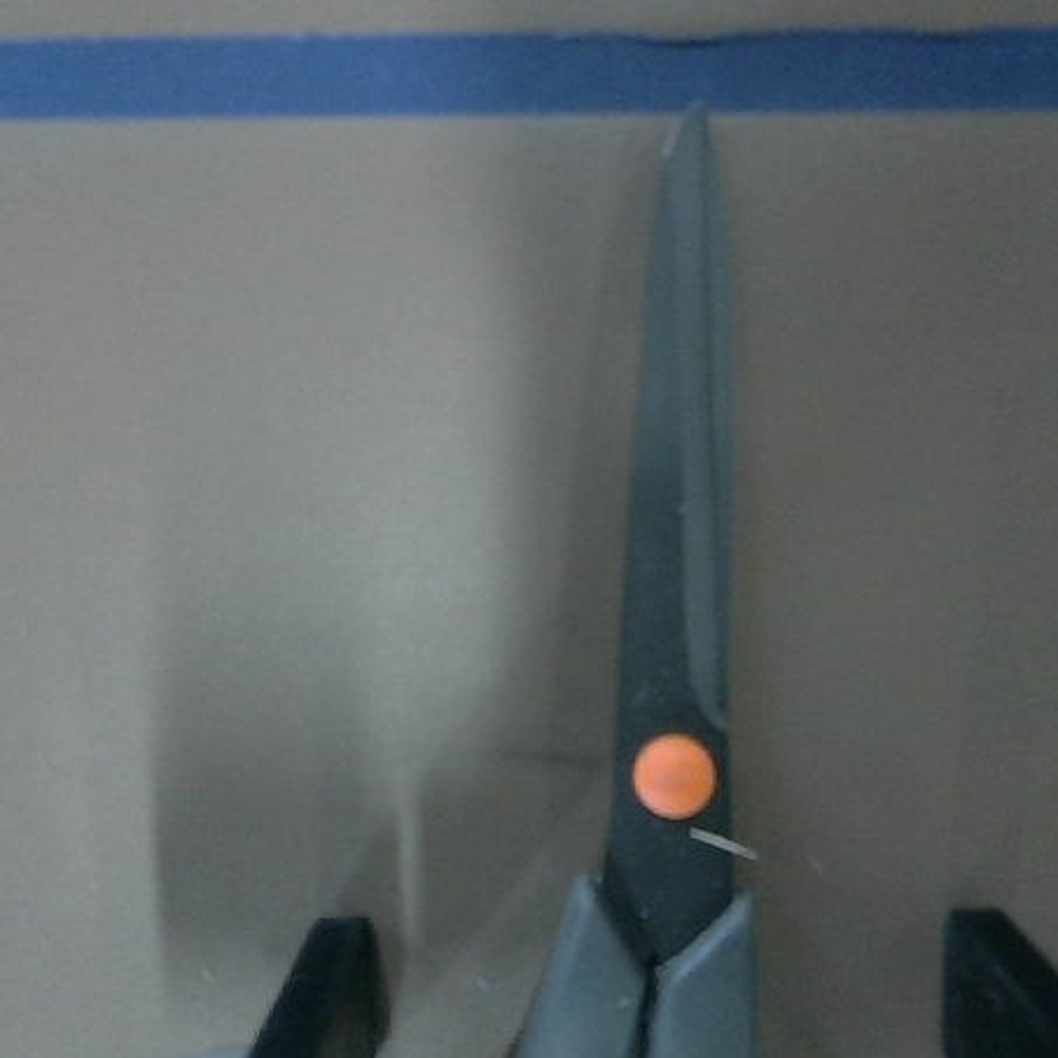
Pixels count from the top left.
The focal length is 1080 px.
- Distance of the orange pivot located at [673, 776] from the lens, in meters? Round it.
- That's 0.14 meters.
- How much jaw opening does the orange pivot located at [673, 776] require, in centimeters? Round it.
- Somewhere near 1 centimeter.
